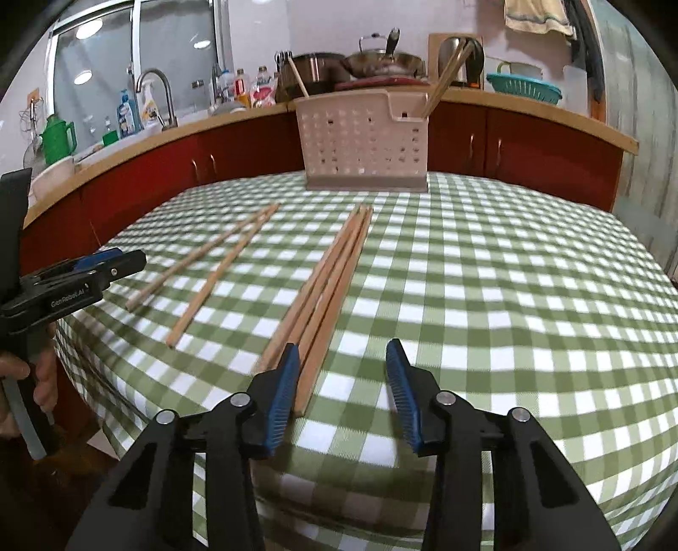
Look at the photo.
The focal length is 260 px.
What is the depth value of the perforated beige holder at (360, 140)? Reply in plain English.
Seen from the camera, the perforated beige holder at (360, 140) lies at a depth of 312 mm.

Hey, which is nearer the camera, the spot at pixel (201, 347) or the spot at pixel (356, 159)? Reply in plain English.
Measured from the camera, the closer of the spot at pixel (201, 347) and the spot at pixel (356, 159) is the spot at pixel (201, 347).

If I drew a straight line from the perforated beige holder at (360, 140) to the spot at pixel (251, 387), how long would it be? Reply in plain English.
The perforated beige holder at (360, 140) and the spot at pixel (251, 387) are 330 mm apart.

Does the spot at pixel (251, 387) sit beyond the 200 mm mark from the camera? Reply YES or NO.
NO

